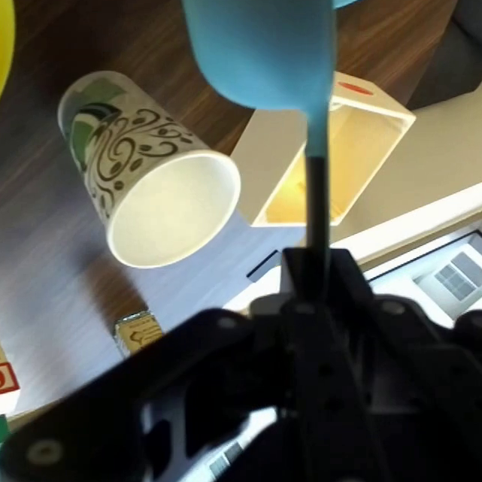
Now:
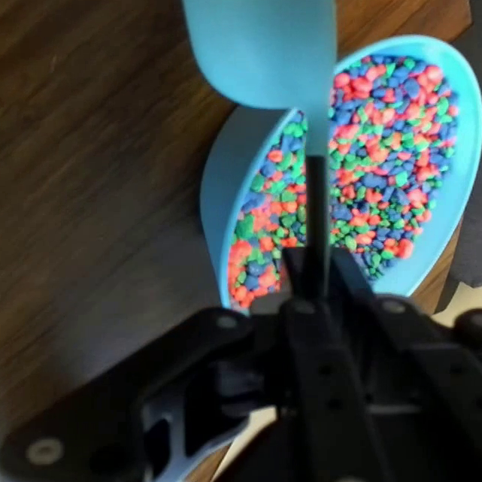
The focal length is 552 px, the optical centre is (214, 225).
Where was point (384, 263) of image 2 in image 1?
out of view
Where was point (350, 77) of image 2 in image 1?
out of view
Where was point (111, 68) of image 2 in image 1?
out of view
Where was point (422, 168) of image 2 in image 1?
out of view
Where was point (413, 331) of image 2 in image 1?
on the gripper
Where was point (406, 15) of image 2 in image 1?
out of view
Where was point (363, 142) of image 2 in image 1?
out of view
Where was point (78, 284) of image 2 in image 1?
out of view
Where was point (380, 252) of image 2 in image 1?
out of view
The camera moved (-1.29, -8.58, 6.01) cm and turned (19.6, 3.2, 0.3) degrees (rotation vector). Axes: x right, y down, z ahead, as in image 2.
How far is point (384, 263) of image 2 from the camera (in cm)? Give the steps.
Match in image 1: out of view, so can't triangulate
Depth ~ 33.7 cm
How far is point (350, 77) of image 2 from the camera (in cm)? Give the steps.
Match in image 1: out of view, so can't triangulate
Depth ~ 25.6 cm
